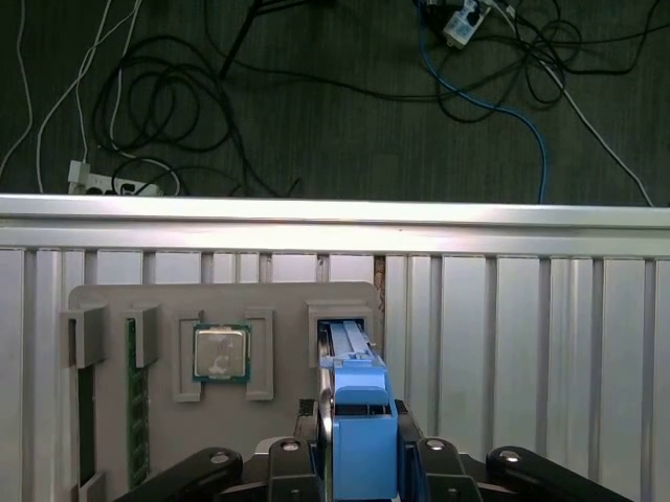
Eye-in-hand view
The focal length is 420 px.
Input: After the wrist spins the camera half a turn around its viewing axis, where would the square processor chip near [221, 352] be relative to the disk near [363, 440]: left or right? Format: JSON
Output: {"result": "right"}
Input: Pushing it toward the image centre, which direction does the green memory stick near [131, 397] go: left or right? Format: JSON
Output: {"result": "right"}
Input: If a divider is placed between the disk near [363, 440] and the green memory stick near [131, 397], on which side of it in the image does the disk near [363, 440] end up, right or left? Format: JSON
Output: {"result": "right"}
